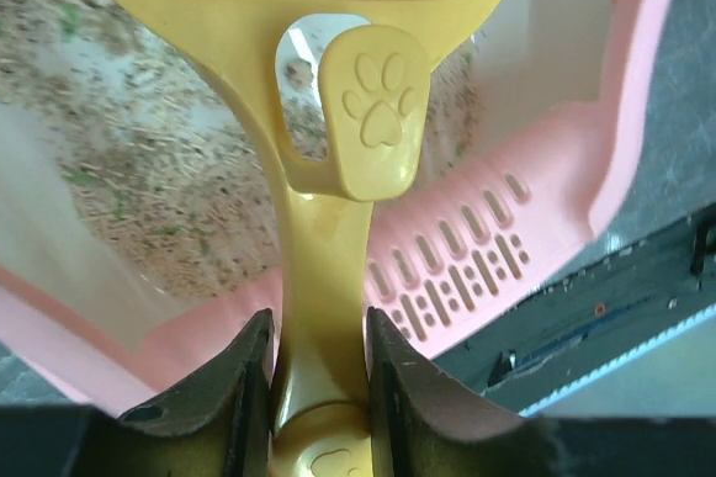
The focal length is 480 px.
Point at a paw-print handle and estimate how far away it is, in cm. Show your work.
Position in the image: (375, 69)
Edges: (375, 25), (375, 200)
Span in pixels = 200 − 25 = 175 px
Real span ≈ 3.0 cm
Depth = focal length × real span / span in pixels = 480 × 3.0 / 175 = 8.2 cm
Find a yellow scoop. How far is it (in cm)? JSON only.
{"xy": [227, 14], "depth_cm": 8.4}
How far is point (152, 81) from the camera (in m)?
0.226
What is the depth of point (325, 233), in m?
0.107
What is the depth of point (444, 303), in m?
0.218
